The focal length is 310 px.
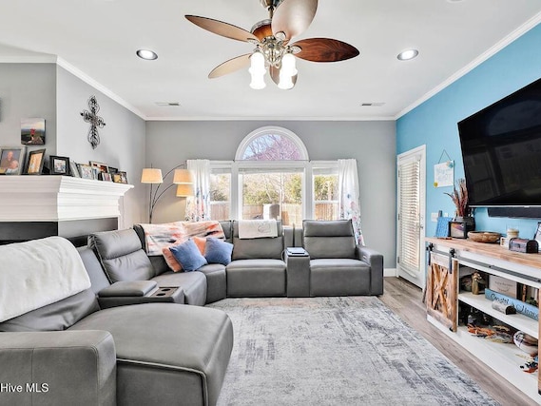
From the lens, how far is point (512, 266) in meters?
2.07

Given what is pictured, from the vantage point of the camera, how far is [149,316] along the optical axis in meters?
1.92

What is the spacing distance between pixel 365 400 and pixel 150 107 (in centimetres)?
429

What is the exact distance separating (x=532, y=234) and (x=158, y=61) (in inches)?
136

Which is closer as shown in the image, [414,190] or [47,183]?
[47,183]

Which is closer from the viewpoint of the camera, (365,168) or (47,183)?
(47,183)

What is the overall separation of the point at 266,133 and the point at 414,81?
226cm

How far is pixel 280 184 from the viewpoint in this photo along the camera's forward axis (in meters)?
5.01

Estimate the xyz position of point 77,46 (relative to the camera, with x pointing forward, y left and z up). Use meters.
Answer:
(2.60, 1.65, 1.34)

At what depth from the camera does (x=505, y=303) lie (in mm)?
2264

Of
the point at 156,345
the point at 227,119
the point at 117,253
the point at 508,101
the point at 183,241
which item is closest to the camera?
the point at 156,345

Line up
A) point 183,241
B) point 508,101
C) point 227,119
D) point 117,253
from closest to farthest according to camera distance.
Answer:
1. point 508,101
2. point 117,253
3. point 183,241
4. point 227,119

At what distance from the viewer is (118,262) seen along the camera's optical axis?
2.79m

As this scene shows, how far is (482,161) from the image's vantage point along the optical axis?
2540 mm

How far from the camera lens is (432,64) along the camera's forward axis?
3.03 metres

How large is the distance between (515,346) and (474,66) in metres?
2.46

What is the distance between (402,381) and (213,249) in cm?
257

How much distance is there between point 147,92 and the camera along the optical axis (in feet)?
12.4

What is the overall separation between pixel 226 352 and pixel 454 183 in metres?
2.93

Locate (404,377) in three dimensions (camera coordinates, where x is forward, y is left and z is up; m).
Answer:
(2.09, -0.90, -1.18)

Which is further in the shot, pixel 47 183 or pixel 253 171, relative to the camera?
pixel 253 171

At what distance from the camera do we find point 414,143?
4.38m

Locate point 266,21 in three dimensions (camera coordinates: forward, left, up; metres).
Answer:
(1.76, 0.02, 1.04)
